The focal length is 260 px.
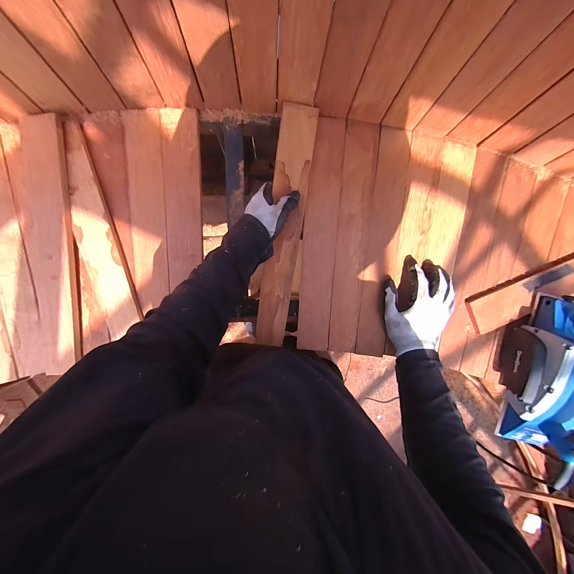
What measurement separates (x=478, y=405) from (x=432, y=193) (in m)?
1.389

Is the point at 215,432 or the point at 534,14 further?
the point at 534,14

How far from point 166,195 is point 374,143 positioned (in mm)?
391

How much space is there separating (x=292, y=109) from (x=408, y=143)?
0.225 metres

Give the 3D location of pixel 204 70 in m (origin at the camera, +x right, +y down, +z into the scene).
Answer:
(-0.127, -0.335, 0.395)

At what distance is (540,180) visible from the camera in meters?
0.492

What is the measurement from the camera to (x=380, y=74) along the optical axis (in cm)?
38.8

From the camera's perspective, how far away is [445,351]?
1.543ft

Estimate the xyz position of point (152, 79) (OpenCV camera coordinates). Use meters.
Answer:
(-0.212, -0.329, 0.404)

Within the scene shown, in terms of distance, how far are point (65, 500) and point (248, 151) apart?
688 millimetres

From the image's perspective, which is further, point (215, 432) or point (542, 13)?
point (542, 13)

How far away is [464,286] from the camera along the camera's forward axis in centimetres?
47.6

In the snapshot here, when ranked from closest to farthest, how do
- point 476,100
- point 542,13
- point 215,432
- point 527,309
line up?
point 215,432 → point 542,13 → point 476,100 → point 527,309

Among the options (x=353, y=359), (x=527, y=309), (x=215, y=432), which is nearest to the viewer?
(x=215, y=432)

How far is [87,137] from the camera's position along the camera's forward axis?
1.459ft

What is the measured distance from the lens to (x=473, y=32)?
0.318 meters

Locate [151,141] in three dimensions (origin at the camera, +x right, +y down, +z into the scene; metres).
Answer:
(-0.238, -0.254, 0.448)

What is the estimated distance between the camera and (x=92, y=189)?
43.4 cm

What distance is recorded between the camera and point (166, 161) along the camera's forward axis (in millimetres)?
454

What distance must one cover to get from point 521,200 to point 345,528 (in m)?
0.611

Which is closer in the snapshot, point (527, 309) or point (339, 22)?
point (339, 22)

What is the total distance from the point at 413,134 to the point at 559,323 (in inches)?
16.24

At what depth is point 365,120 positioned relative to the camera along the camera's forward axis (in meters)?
0.470
